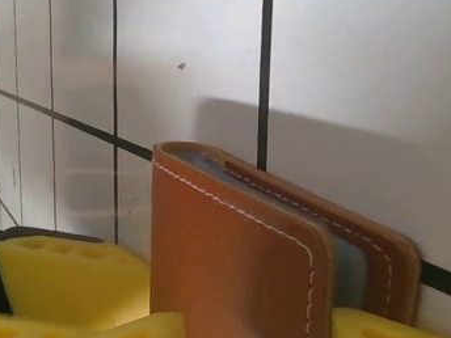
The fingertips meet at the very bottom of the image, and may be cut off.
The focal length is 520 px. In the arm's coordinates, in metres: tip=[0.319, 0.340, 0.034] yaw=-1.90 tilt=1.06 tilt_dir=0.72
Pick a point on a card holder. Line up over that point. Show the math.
Card holder: at (244, 284)
Where the gripper would land: (263, 334)
Gap right in the image: about -0.005 m
Gap up in the image: about 0.008 m
Image right, in the arm's axes = (cos(yaw), sin(yaw)) = (cos(-1.90), sin(-1.90)) = (-0.323, -0.946)
Image up, in the arm's axes = (-sin(yaw), cos(yaw)) = (0.946, -0.323)
Move = gap right * image right + gap up * image up = -0.005 * (-0.323, -0.946) + 0.008 * (0.946, -0.323) = (0.009, 0.002) m
New position = tip + move = (0.319, 0.340) + (0.009, 0.002) = (0.328, 0.342) m
Length of the move = sqrt(0.009^2 + 0.002^2) = 0.009 m
Lined up already (within 0.02 m)? 0.009 < 0.02, so yes
